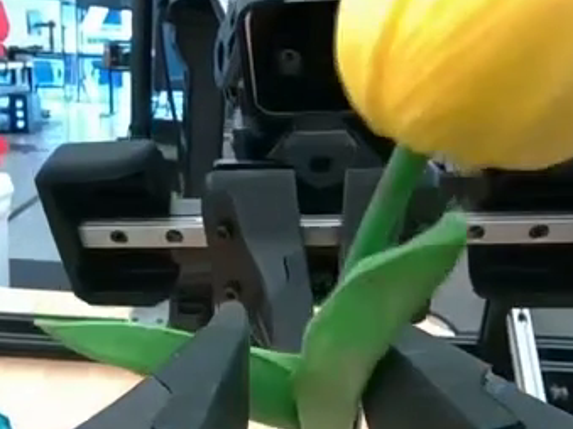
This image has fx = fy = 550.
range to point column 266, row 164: 18.0 centimeters
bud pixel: column 504, row 36
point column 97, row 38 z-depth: 436.8 centimeters
